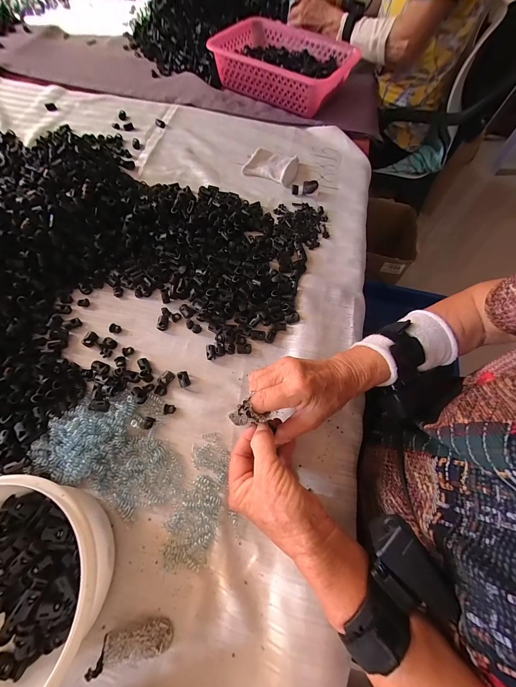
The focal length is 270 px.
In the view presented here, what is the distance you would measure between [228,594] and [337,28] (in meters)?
0.87

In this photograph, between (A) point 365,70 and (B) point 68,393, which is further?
(A) point 365,70

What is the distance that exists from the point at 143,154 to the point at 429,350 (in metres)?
0.59

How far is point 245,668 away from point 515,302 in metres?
0.40

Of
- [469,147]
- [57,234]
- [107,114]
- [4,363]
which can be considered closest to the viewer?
[4,363]

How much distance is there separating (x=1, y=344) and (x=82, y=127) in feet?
1.62

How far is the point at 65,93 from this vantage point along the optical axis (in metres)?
0.59

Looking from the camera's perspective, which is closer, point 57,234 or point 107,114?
point 57,234

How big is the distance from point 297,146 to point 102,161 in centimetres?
34.8

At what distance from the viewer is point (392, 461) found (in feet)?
1.03

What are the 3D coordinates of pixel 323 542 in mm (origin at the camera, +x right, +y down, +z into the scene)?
(51, 156, 208)

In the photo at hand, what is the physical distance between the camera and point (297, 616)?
243 mm

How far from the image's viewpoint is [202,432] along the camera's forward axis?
0.31 meters

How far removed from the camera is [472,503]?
0.23 meters

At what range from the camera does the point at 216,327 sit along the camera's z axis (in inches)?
14.47

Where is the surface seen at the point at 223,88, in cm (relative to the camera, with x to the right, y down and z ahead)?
(-7.5, -56.5, 58.9)

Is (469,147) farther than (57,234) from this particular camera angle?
Yes

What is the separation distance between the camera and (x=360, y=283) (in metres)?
0.40

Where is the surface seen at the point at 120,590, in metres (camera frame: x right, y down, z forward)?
(-0.129, 0.233, 0.251)

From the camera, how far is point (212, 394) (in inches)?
13.11

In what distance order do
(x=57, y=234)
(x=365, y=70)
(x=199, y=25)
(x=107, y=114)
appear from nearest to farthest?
(x=57, y=234), (x=365, y=70), (x=107, y=114), (x=199, y=25)

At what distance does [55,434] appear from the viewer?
11.21 inches

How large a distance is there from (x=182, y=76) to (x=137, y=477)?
31.68 inches
